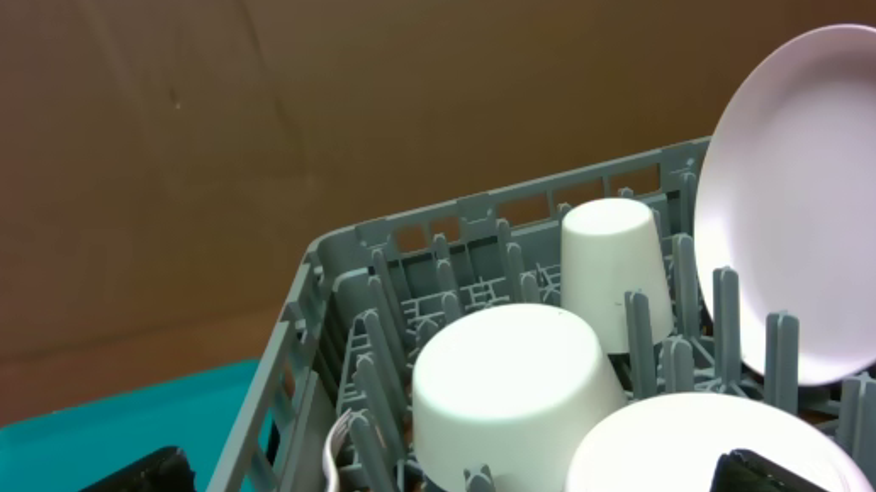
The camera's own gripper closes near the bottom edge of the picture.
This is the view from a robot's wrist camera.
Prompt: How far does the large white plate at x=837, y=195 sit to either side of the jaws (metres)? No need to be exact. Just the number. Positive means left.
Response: -0.20

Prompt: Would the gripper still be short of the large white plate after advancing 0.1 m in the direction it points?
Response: Yes.

